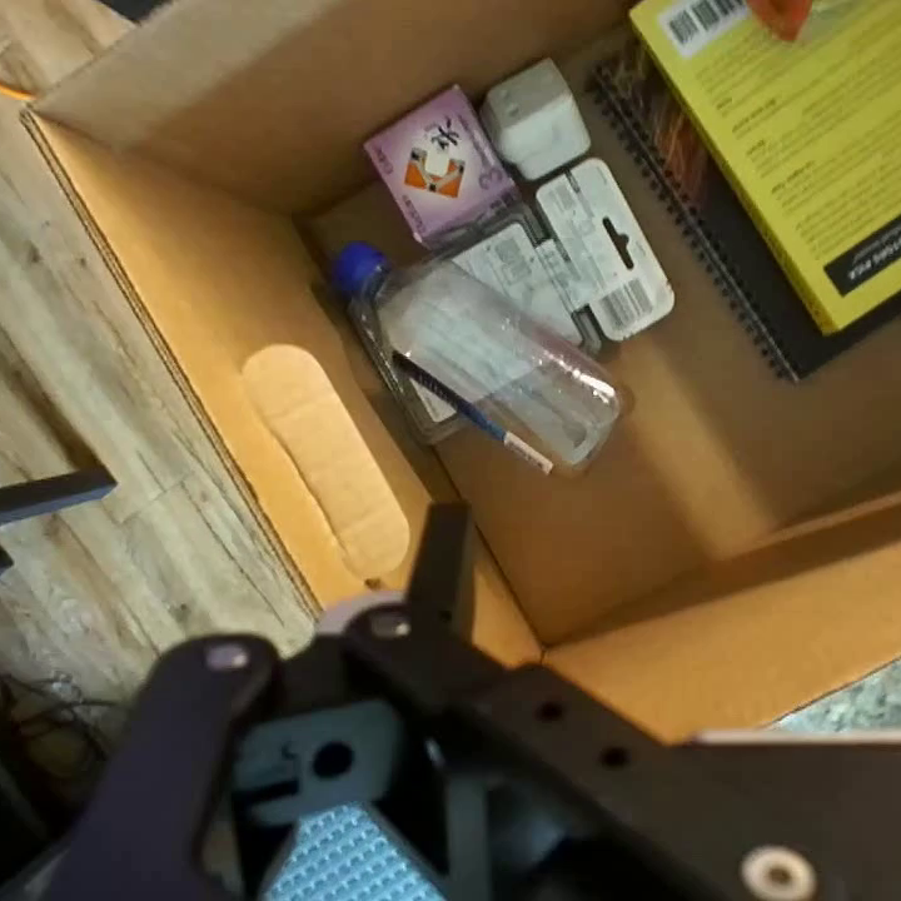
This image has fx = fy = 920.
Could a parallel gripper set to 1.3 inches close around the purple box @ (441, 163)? no
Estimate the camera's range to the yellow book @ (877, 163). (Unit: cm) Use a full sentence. Measured from the camera, the yellow book @ (877, 163) is 49.5 centimeters away.
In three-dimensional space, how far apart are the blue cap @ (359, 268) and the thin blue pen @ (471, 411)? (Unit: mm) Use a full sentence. Measured point to point, the blue cap @ (359, 268) and the thin blue pen @ (471, 411) are 103 millimeters apart.
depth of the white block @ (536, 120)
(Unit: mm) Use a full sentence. Along the camera's viewing axis, the white block @ (536, 120) is 494 millimeters out.
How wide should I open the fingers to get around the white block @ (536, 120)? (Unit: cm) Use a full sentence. The breadth of the white block @ (536, 120) is about 5.0 centimeters.
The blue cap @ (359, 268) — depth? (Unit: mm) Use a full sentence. The z-distance from the camera to the blue cap @ (359, 268) is 497 millimeters.
